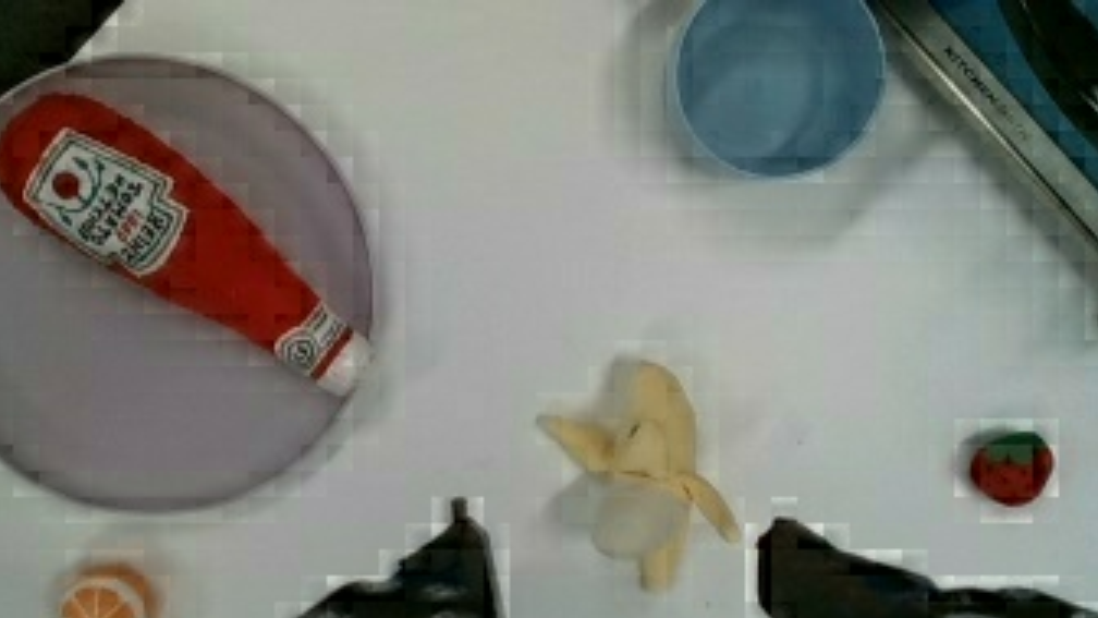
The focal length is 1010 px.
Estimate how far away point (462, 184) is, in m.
0.581
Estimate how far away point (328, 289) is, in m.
0.566
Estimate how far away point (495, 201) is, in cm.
58.2
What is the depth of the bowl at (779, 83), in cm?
53.1
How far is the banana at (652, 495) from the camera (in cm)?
57.9
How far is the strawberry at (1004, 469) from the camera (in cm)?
55.4
